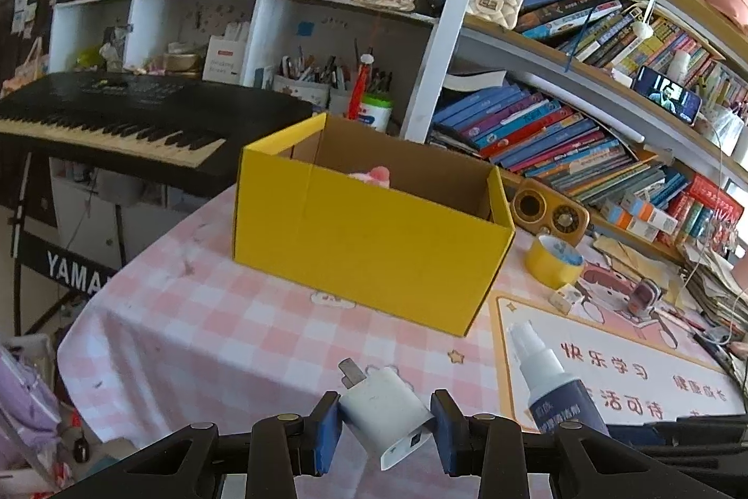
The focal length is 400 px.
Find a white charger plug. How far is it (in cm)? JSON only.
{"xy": [382, 412], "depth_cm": 13.4}
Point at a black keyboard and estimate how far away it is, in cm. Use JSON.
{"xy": [102, 117], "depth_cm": 56.7}
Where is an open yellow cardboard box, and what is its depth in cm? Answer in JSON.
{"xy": [372, 240], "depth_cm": 32.8}
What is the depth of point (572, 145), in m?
0.751
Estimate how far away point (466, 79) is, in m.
0.680
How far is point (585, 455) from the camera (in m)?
0.076
